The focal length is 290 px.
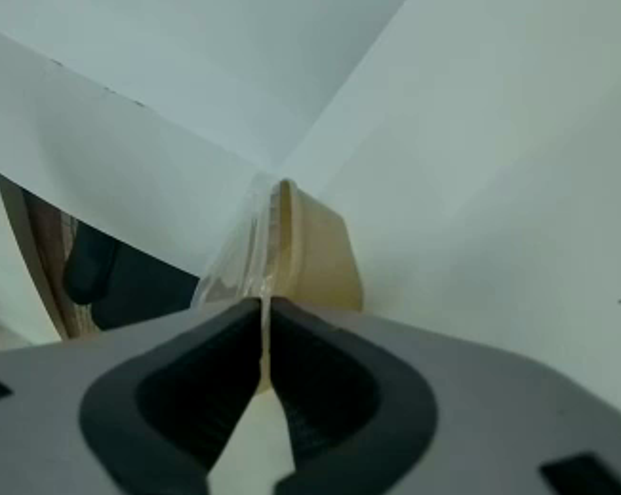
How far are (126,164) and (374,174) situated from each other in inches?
15.81

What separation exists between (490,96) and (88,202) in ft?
2.137

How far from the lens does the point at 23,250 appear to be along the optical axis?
0.901 meters

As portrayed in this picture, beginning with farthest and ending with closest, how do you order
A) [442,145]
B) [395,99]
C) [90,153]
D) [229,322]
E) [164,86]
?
[90,153] → [164,86] → [395,99] → [442,145] → [229,322]

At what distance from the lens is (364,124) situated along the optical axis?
8.56 inches

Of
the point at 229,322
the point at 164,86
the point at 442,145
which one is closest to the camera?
the point at 229,322

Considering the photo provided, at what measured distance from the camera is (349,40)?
389 mm

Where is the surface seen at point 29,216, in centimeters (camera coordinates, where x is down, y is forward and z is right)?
(-4.6, 83.6, -110.3)

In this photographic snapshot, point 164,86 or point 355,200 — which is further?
point 164,86

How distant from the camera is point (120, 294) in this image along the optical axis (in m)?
0.819

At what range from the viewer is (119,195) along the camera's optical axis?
453 millimetres

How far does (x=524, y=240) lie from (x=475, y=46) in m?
0.113

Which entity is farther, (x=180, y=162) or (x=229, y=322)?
(x=180, y=162)

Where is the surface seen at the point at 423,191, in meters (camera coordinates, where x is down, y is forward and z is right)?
(-0.026, 0.141, 0.057)

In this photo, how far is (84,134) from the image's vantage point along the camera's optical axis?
1.119 ft

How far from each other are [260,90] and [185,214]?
0.267 metres

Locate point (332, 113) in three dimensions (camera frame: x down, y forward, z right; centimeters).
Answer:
(-14.3, 28.9, 2.7)

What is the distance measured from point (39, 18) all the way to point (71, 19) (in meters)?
0.057

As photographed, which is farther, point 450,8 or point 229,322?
point 450,8

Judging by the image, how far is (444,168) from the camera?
13.3cm

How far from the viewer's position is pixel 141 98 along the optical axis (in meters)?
0.306

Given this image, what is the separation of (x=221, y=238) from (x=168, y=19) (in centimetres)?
41.5

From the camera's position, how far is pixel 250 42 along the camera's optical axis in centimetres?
38.9
